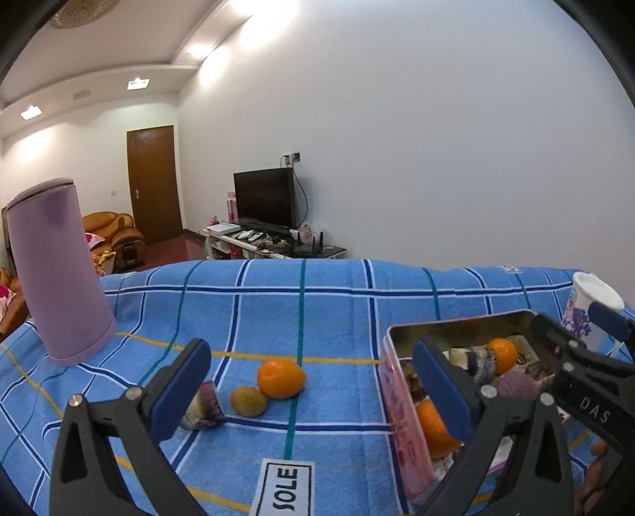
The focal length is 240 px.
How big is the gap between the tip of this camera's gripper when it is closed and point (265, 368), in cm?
8.4

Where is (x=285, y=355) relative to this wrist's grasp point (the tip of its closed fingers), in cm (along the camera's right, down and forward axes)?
(-2.5, 5.1, 10.7)

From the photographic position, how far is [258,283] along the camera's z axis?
28.8cm

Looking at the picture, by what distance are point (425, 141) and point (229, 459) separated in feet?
4.429

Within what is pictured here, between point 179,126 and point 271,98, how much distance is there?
284.9 centimetres

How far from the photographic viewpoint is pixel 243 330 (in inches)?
10.30

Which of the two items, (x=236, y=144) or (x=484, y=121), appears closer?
(x=484, y=121)

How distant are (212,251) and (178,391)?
2561 mm

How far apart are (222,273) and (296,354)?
0.146m

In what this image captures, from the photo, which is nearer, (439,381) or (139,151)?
(439,381)

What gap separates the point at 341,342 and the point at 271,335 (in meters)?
0.076

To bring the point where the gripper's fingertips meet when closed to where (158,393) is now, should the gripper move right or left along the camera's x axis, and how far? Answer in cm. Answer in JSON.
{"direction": "left", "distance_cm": 5.1}

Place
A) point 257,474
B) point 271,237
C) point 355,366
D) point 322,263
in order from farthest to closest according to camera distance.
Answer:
point 271,237, point 322,263, point 355,366, point 257,474

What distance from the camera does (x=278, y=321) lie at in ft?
0.866

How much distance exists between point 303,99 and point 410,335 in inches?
70.76

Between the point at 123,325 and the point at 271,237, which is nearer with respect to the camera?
the point at 123,325

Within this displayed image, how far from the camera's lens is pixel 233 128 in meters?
2.133

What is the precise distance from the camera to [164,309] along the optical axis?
0.921 feet

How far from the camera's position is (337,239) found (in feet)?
5.352

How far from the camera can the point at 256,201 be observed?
6.342 ft

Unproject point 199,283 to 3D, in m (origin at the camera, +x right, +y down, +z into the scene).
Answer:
(-0.145, 0.016, 0.293)

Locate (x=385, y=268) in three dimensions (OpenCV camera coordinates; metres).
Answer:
(0.093, -0.004, 0.290)

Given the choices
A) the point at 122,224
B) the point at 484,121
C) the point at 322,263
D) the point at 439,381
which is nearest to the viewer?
the point at 439,381

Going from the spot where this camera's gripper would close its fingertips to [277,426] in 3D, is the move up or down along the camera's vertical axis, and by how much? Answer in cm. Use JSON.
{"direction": "down", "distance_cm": 8.8}

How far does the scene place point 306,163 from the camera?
5.311 feet

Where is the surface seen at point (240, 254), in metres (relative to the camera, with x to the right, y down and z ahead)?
(-0.586, -0.145, 1.967)

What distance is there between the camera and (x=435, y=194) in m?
1.074
